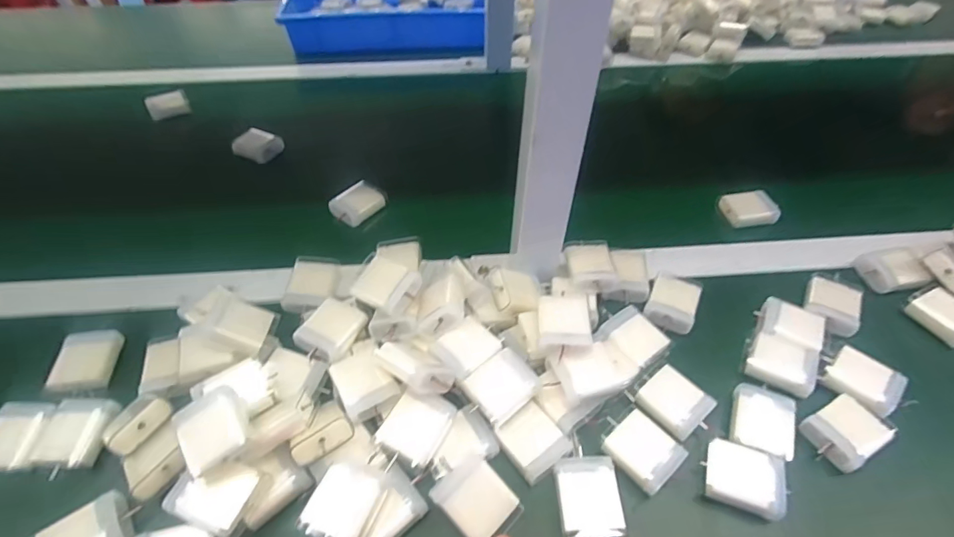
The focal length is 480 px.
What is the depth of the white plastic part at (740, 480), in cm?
33.6
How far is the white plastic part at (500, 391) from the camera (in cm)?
36.5
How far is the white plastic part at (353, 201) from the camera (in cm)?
52.7
